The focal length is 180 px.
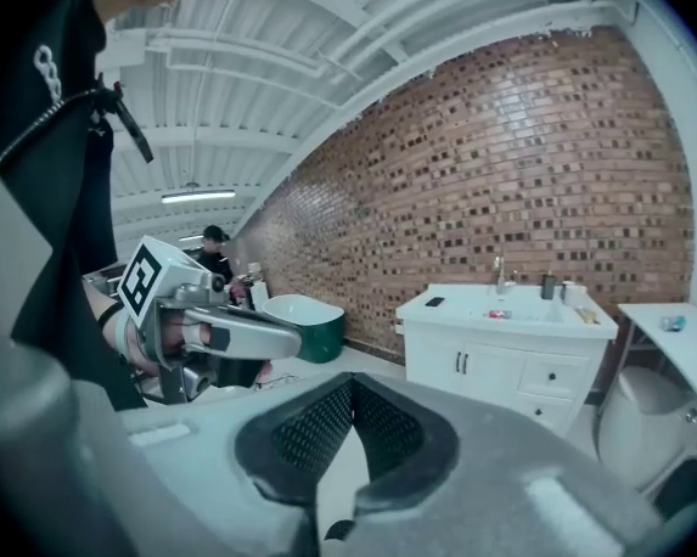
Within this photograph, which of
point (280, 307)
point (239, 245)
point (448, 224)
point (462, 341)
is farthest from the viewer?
point (239, 245)

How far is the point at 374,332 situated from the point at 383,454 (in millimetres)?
1878

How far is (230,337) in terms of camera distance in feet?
0.452

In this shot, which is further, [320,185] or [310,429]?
[320,185]

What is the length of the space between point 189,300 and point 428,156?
4.882 ft

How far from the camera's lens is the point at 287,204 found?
2.618m

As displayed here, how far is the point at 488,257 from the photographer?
0.991 meters

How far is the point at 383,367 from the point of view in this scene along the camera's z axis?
1.670 meters

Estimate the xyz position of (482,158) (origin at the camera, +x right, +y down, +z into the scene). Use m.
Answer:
(0.812, -0.742, 0.870)

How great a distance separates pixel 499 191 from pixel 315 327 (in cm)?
185.4

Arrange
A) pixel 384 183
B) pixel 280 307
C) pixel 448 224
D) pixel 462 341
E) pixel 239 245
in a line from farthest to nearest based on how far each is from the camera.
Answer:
pixel 239 245
pixel 280 307
pixel 384 183
pixel 448 224
pixel 462 341

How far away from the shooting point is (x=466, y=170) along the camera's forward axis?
96.0 cm

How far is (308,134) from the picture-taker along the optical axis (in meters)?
2.180

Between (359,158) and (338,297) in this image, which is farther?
(338,297)

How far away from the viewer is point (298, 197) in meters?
2.371

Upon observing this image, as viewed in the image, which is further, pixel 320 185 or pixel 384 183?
pixel 320 185

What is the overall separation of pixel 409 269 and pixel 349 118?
1.578 m

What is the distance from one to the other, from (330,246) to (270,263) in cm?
195.5

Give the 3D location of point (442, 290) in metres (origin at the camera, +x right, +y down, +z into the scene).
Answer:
(0.649, 0.079, 1.198)

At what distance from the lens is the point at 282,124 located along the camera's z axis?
1875 millimetres

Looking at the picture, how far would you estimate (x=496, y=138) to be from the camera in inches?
30.18

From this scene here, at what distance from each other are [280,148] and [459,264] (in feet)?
8.390

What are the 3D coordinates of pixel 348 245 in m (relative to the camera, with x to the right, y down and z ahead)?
(-0.001, -0.341, 1.870)
